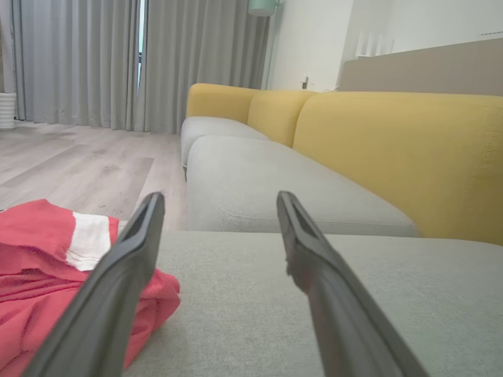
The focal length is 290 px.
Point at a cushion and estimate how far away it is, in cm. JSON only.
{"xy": [243, 169], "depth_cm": 93.0}
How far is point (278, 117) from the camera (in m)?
1.93
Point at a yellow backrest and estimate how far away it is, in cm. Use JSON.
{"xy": [460, 155], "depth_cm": 69.5}
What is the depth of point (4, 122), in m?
2.66
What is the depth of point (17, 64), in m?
3.18
